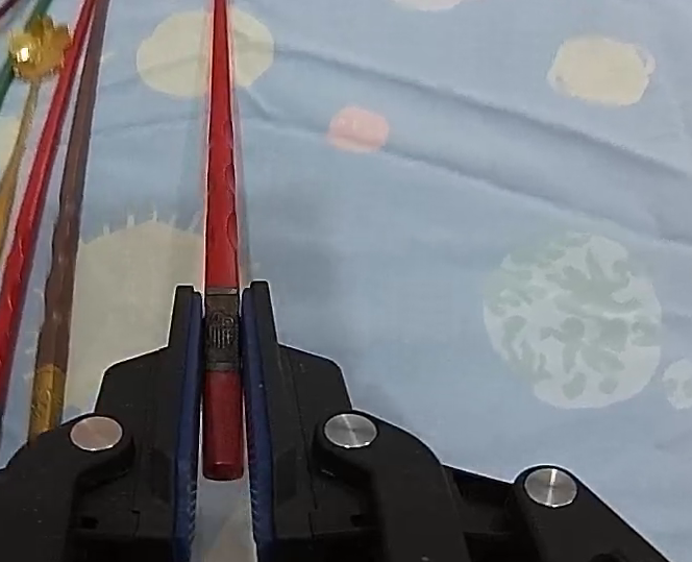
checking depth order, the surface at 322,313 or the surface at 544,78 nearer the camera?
surface at 322,313
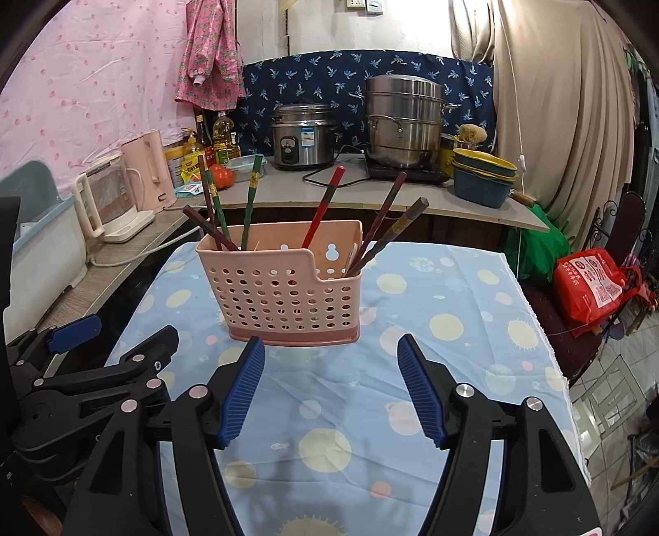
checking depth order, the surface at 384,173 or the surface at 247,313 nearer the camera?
surface at 247,313
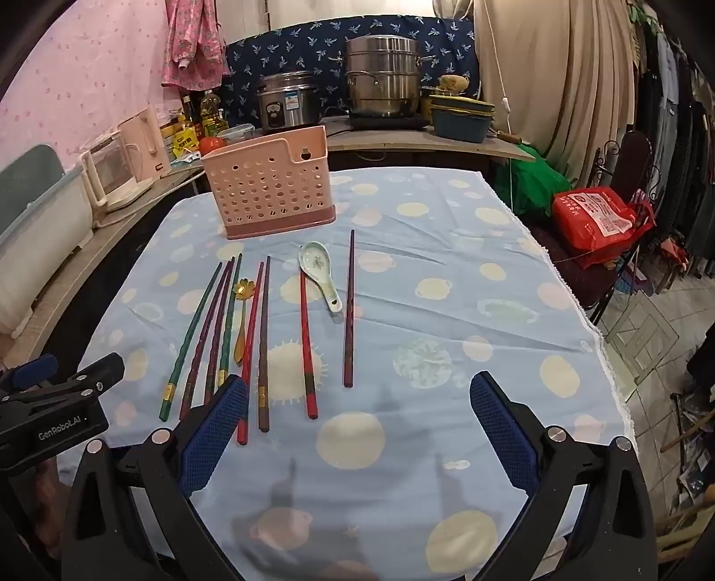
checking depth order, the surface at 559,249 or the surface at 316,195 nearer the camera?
surface at 316,195
